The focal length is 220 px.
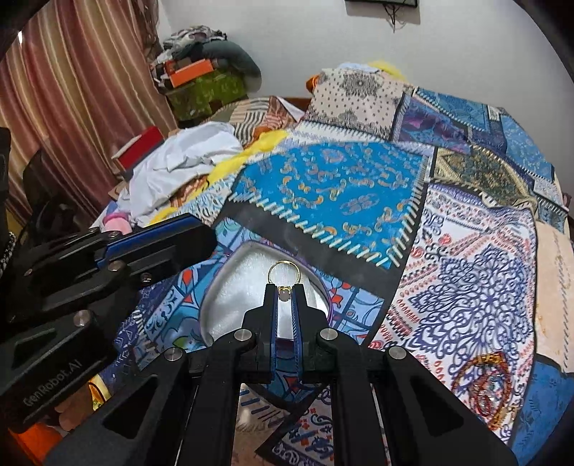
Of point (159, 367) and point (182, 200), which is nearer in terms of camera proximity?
point (159, 367)

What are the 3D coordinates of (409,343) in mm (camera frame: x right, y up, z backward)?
(83, -68, -112)

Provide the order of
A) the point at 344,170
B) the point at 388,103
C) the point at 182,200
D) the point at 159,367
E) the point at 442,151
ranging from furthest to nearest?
the point at 182,200
the point at 388,103
the point at 442,151
the point at 344,170
the point at 159,367

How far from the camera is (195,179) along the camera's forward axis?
0.592 m

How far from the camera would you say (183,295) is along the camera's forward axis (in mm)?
204

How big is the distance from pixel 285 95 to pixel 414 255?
1.578m

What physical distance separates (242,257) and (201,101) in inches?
56.20

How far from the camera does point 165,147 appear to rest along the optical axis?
0.691m

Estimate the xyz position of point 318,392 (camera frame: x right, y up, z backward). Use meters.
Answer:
(0.024, -0.096, -0.112)

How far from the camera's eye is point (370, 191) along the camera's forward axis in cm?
23.5

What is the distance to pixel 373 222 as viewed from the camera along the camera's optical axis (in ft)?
0.701

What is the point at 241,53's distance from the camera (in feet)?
3.545

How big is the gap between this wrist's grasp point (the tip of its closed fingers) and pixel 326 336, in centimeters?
5.5

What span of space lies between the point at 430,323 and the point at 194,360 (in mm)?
142

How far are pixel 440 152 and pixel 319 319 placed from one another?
0.379 metres

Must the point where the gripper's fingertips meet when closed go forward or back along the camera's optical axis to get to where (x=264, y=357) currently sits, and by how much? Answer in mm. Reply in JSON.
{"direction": "back", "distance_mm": 59}

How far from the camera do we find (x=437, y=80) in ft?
2.489

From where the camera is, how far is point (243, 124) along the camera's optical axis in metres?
0.828

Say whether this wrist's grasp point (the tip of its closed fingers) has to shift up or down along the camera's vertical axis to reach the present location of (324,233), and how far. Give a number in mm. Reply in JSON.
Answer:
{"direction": "up", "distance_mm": 40}

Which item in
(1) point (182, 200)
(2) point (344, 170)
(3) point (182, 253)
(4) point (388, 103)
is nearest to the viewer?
(3) point (182, 253)

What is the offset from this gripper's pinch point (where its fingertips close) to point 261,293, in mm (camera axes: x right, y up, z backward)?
(-15, -8, -42)

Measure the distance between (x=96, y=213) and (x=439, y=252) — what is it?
183.8 centimetres

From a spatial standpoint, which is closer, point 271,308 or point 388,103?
point 271,308

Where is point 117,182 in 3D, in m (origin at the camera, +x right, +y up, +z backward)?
(-1.186, 0.402, -1.270)

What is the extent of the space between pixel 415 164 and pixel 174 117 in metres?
1.712

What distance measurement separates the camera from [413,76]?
0.830 metres

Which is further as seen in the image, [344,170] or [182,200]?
[182,200]
